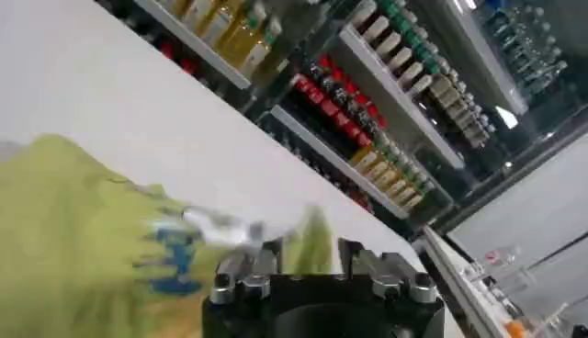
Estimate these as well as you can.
1. What is the depth value of the spot at pixel 127,18? No need to be exact.
That's 1018mm.
2. am i right that the spot at pixel 552,200 is further from camera than the spot at pixel 346,219
(yes/no)
Yes
3. Say the depth of the spot at pixel 36,79. No need to be exact.
I'd estimate 260mm.
4. Does the spot at pixel 469,271 appear deeper in the image than the spot at pixel 233,193? (yes/no)
Yes
5. Roughly how far is the spot at pixel 127,18 from the spot at pixel 552,200 in the actual scene? No need to be exact.
About 2939mm, straight-line.
6. What's the z-distance of the spot at pixel 442,211 from the camera? No need to be exact.
Roughly 1371mm from the viewpoint.
7. Can you measure the spot at pixel 469,271 to the spot at pixel 233,193? No need to be exact.
Approximately 1199mm.
